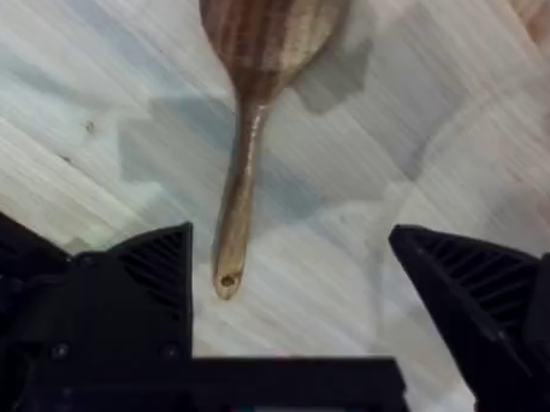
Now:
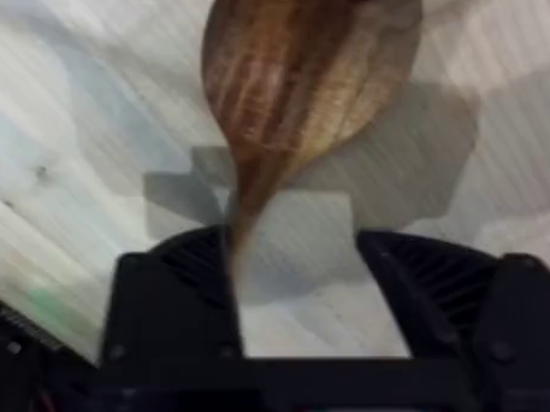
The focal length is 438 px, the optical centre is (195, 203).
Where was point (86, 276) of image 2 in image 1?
[132, 216]
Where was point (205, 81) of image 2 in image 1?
[205, 26]
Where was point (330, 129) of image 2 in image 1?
[301, 48]
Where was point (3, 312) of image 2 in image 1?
[67, 260]
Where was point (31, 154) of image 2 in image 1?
[81, 113]
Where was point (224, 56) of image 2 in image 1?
[216, 3]
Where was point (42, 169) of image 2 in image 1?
[90, 123]
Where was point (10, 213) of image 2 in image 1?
[68, 167]
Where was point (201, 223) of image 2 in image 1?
[216, 149]
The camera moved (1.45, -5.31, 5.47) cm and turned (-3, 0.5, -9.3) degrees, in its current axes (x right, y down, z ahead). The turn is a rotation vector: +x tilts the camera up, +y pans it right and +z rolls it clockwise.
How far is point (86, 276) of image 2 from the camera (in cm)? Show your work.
In image 1: (132, 216)
Lens distortion: small
With the camera's turn undone = (132, 216) rotated by (3, -0.5, 9.3) degrees = (129, 182)
Disparity in y = 182 - 276 = -94 px
Pixels from centre = 182 - 203 = -21 px
Depth = (focal length * move down - pixels from centre * move ahead) / disparity = (438 * (-5.31) - (-21) * 5.47) / (-94) = (-2325.78 - (-114.87)) / (-94) = -2210.91 / (-94) = 23.5 cm
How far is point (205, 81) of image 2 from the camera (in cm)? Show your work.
In image 1: (205, 26)
Lens distortion: small
With the camera's turn undone = (205, 26) rotated by (3, -0.5, 9.3) degrees = (232, 3)
Disparity in y = 3 - 81 = -78 px
Pixels from centre = 3 - 203 = -200 px
Depth = (focal length * move down - pixels from centre * move ahead) / disparity = (438 * (-5.31) - (-200) * 5.47) / (-78) = (-2325.78 - (-1094)) / (-78) = -1231.78 / (-78) = 15.8 cm
